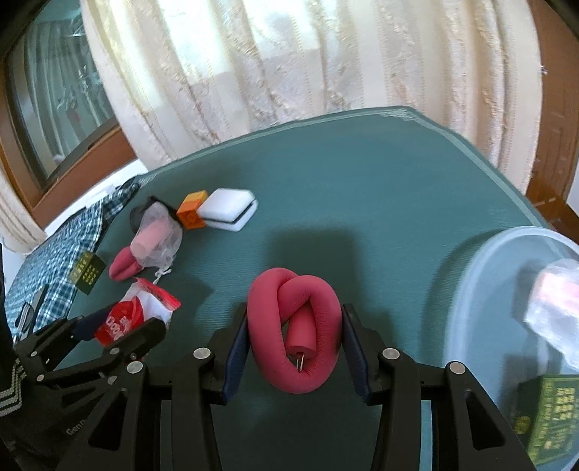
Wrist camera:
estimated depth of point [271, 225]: 26.3 centimeters
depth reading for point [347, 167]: 31.4 centimeters
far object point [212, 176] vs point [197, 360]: point [212, 176]
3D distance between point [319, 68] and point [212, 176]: 34.9 centimeters
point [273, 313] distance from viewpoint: 9.7 centimeters
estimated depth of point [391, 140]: 35.3 centimeters
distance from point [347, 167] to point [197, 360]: 30.5 centimeters
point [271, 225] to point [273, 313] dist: 17.2 centimeters
